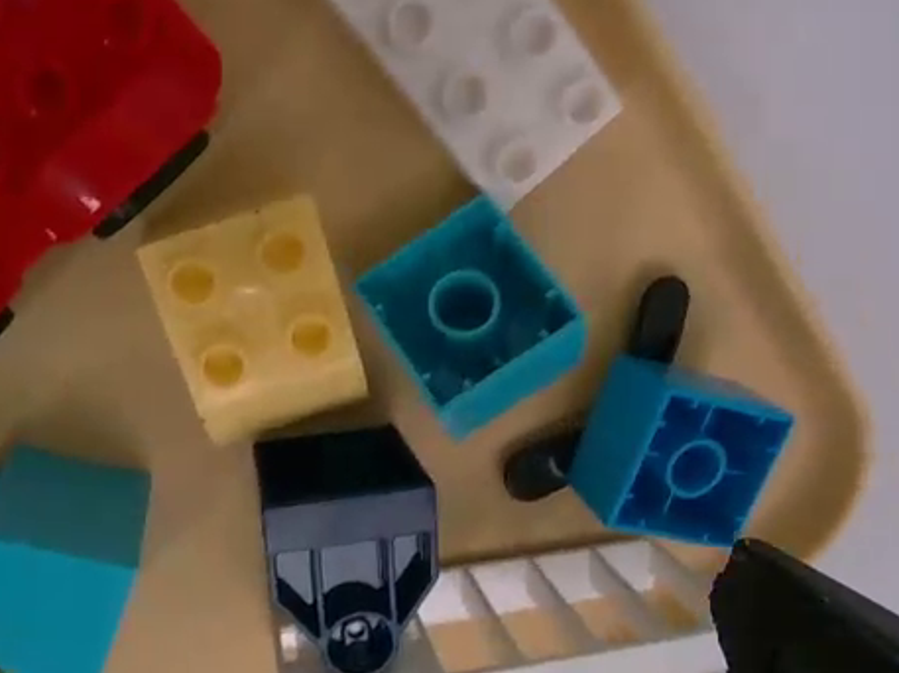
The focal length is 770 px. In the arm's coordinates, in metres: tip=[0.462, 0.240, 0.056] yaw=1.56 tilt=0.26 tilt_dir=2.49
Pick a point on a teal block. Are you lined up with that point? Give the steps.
Teal block: pixel (52, 526)
Where the gripper would land: (299, 412)
Gap right in the image ≈ -0.047 m
Gap up in the image ≈ -0.018 m
Image right, in the arm's axes = (cos(yaw), sin(yaw)) = (cos(1.56), sin(1.56)) = (0.011, 1.000)
Image up, in the arm's axes = (-sin(yaw), cos(yaw)) = (-1.000, 0.011)
Move = gap right × image right + gap up × image up = -0.047 × (0.011, 1.000) + (-0.018) × (-1.000, 0.011) = (0.017, -0.047) m
Goal = tip + move = (0.462, 0.240) + (0.017, -0.047) = (0.479, 0.193) m
Distance to move = √(0.017² + (-0.047)²) = 0.050 m
Lined up (within 0.02 m)? 0.050 ≥ 0.02, so no
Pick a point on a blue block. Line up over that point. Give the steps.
Blue block: pixel (475, 315)
Where the gripper would land: (299, 412)
Gap right in the image ≈ 0.035 m
Gap up in the image ≈ 0.017 m
Image right, in the arm's axes = (cos(yaw), sin(yaw)) = (cos(1.56), sin(1.56)) = (0.011, 1.000)
Image up, in the arm's axes = (-sin(yaw), cos(yaw)) = (-1.000, 0.011)
Move = gap right × image right + gap up × image up = 0.035 × (0.011, 1.000) + 0.017 × (-1.000, 0.011) = (-0.017, 0.035) m
Goal = tip + move = (0.462, 0.240) + (-0.017, 0.035) = (0.445, 0.275) m
Distance to move = √((-0.017)² + 0.035²) = 0.039 m
Lined up before the move (within 0.02 m)? 0.039 ≥ 0.02, so no
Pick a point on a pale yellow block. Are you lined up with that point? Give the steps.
Pale yellow block: pixel (242, 286)
Where the gripper would land: (299, 412)
Gap right in the image ≈ -0.010 m
Gap up in the image ≈ 0.026 m
Image right, in the arm's axes = (cos(yaw), sin(yaw)) = (cos(1.56), sin(1.56)) = (0.011, 1.000)
Image up, in the arm's axes = (-sin(yaw), cos(yaw)) = (-1.000, 0.011)
Move = gap right × image right + gap up × image up = -0.010 × (0.011, 1.000) + 0.026 × (-1.000, 0.011) = (-0.026, -0.010) m
Goal = tip + move = (0.462, 0.240) + (-0.026, -0.010) = (0.436, 0.230) m
Distance to move = √((-0.026)² + (-0.010)²) = 0.028 m
Lined up (within 0.02 m)? 0.028 ≥ 0.02, so no
